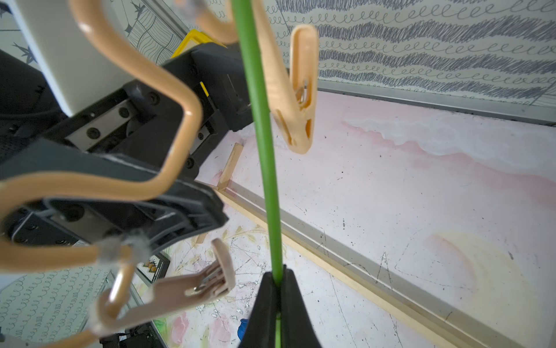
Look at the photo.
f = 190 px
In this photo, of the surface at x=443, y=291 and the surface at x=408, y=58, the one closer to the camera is the surface at x=443, y=291.
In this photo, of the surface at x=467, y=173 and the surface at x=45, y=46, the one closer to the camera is the surface at x=45, y=46.
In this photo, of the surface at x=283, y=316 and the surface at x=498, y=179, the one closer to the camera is the surface at x=283, y=316.
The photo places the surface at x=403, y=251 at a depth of 12.7 in.
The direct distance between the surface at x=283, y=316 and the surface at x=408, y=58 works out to 16.7 in.
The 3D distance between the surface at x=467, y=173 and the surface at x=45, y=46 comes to 18.8 in.
